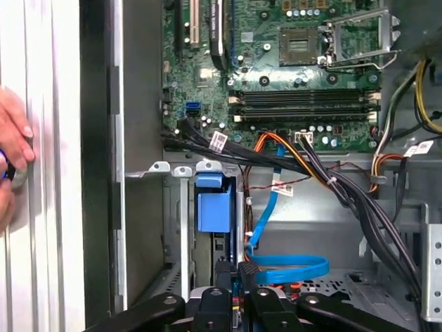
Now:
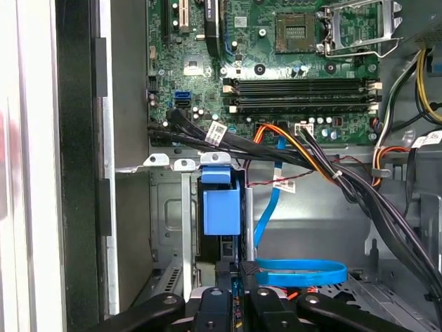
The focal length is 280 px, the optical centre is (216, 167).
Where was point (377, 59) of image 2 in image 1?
[378, 70]
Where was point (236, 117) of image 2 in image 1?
[241, 125]
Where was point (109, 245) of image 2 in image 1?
[119, 237]
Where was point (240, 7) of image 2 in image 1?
[247, 23]
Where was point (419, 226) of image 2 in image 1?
[419, 231]
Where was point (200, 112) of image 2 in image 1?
[208, 121]
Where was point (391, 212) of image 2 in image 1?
[380, 217]
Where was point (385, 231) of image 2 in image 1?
[370, 235]
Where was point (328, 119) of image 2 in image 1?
[328, 127]
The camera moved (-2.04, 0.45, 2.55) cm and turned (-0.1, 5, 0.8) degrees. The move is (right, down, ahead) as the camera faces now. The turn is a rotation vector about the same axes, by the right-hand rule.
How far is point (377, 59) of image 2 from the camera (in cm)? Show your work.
Match in image 1: (378, 70)
Lens distortion: small
Corrected for the turn = (378, 70) rotated by (0.1, -5, -0.8) degrees = (346, 72)
Shift in x = 346 − 377 = -31 px
Pixels from centre = 346 − 216 = 130 px
Depth = (focal length × move right − pixels from centre × move ahead) ÷ shift = (280 × (-2.04) − 130 × 2.55) ÷ (-31) = (-571.2 − 331.5) ÷ (-31) = -902.7 ÷ (-31) = 29.1 cm
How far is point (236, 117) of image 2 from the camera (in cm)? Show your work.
Match in image 1: (241, 125)
Lens distortion: small
Corrected for the turn = (241, 125) rotated by (0.1, -5, -0.8) degrees = (216, 124)
Shift in x = 216 − 236 = -20 px
Pixels from centre = 216 − 216 = 0 px
Depth = (focal length × move right − pixels from centre × move ahead) ÷ shift = (280 × (-2.04) − 0 × 2.55) ÷ (-20) = (-571.2 − 0) ÷ (-20) = -571.2 ÷ (-20) = 28.6 cm
